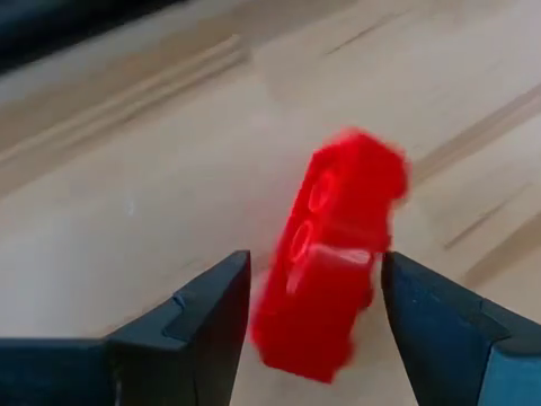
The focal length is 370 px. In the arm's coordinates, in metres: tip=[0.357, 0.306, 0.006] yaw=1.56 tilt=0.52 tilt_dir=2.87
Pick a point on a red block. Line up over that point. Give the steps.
Red block: at (335, 241)
Where the gripper would land: (322, 270)
Gap right in the picture ≈ 0.000 m
Gap up in the picture ≈ 0.008 m
Picture right, in the arm's axes = (cos(yaw), sin(yaw)) = (cos(1.56), sin(1.56)) = (0.011, 1.000)
Picture up, in the arm's axes = (-sin(yaw), cos(yaw)) = (-1.000, 0.011)
Move = gap right * picture right + gap up * picture up = 0.000 * (0.011, 1.000) + 0.008 * (-1.000, 0.011) = (-0.008, 0.000) m
Goal = tip + move = (0.357, 0.306) + (-0.008, 0.000) = (0.349, 0.306) m
Distance to move = sqrt((-0.008)^2 + 0.000^2) = 0.008 m
Lined up before moving (within 0.02 m)? 0.008 < 0.02, so yes
